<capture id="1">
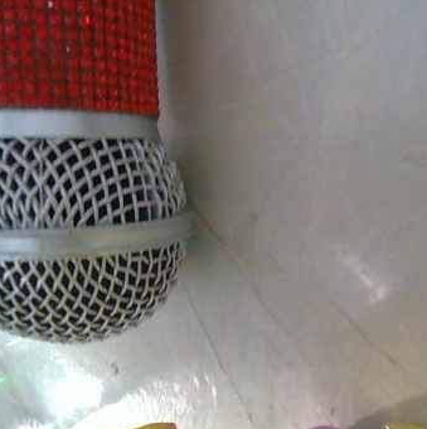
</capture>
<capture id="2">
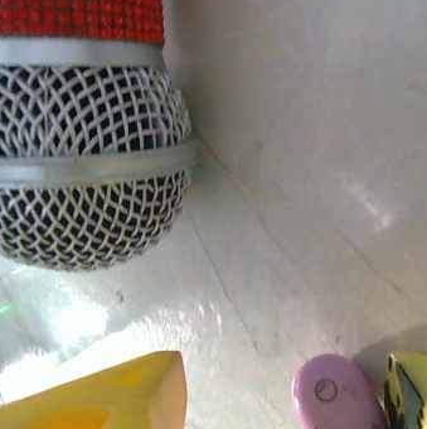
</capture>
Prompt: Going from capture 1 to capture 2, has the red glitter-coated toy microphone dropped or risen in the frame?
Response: risen

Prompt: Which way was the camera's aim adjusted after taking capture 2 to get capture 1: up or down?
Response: up

